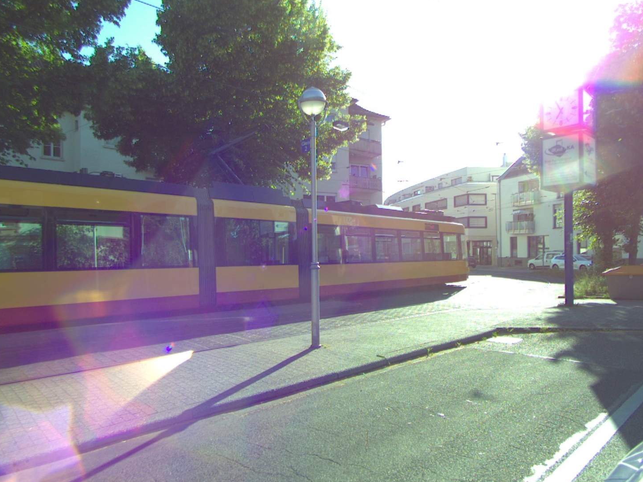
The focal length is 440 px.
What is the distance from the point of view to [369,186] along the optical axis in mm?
37380

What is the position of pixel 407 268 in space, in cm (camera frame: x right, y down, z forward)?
(339, 106, 1785)

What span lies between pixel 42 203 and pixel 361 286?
1029 centimetres

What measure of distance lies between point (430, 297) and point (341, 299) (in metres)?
3.09

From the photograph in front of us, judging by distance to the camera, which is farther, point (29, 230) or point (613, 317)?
point (613, 317)

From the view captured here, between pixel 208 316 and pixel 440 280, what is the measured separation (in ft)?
41.6

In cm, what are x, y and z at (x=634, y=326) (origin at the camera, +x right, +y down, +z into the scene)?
(590, 156, 895)

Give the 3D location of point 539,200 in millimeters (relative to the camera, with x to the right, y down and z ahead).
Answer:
(23350, -4250, 50067)

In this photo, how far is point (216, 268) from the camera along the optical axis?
1110 cm

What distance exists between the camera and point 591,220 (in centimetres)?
2486

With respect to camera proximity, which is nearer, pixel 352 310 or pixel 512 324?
pixel 512 324

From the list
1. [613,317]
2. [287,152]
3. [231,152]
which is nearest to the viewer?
[613,317]

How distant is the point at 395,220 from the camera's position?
57.1 ft

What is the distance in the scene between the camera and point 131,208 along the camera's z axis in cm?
966

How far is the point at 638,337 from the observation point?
25.6ft

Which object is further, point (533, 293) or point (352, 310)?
point (533, 293)

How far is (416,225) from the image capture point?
18572 mm

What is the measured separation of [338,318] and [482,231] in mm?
55151

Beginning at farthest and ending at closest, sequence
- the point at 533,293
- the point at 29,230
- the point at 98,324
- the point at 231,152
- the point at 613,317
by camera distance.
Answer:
1. the point at 533,293
2. the point at 231,152
3. the point at 613,317
4. the point at 98,324
5. the point at 29,230

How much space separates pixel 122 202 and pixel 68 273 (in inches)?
74.4

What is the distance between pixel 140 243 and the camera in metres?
9.69

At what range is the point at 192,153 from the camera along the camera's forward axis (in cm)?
1798

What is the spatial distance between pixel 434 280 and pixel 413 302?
599 cm
